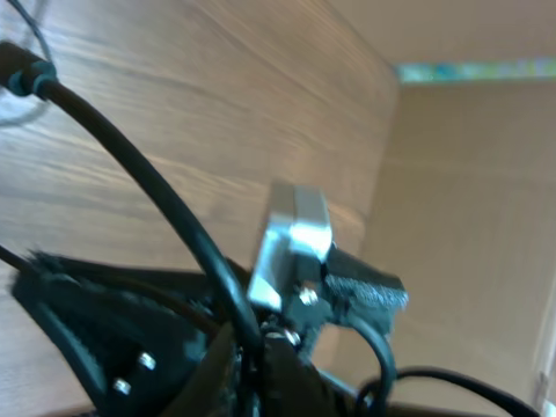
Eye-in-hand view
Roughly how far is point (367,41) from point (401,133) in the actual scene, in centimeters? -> approx. 26.0 cm
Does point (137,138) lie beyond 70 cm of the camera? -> nope
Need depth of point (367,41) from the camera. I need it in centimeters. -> approx. 86.3 cm
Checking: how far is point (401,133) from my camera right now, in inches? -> approx. 39.5 in
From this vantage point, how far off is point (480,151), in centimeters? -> approx. 88.1 cm
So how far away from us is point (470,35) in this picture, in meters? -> approx. 0.759 m
